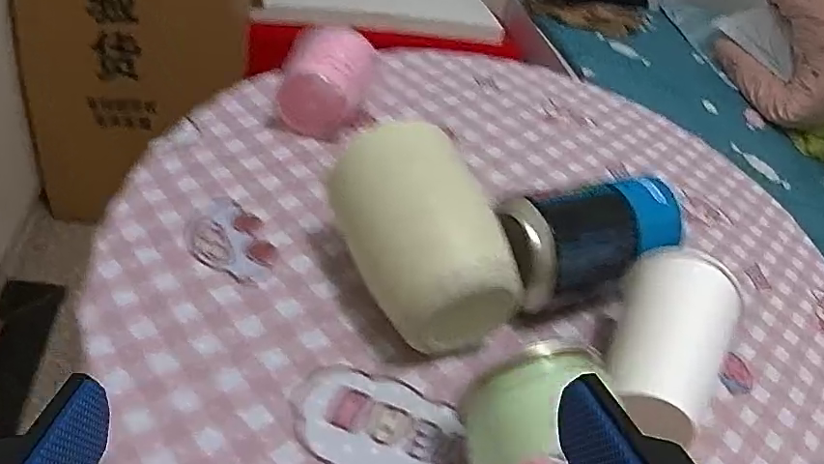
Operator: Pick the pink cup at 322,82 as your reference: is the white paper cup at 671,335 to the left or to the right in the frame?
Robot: Right
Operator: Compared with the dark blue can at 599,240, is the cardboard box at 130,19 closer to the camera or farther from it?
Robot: Farther
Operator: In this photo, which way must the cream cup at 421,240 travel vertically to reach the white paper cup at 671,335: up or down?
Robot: Down
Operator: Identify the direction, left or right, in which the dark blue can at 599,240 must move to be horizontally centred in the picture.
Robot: Left
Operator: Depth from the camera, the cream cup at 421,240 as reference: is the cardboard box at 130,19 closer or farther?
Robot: Farther
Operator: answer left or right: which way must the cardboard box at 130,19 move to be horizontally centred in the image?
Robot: Right
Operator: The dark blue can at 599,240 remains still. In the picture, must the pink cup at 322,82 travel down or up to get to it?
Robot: Down
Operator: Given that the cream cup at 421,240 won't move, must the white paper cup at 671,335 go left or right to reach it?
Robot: Left
